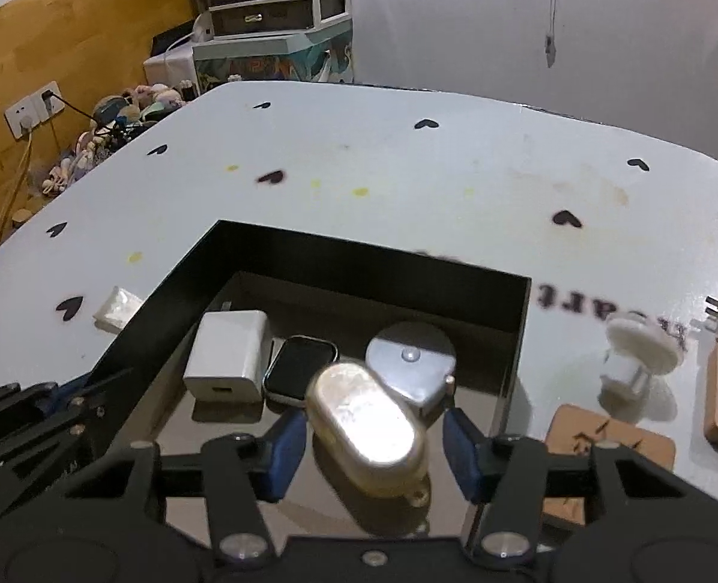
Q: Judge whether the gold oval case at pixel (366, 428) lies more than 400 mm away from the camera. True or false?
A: false
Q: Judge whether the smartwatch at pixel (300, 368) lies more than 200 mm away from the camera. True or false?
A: true
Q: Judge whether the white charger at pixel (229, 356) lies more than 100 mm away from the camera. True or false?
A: true
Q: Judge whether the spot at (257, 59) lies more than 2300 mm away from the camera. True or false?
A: false
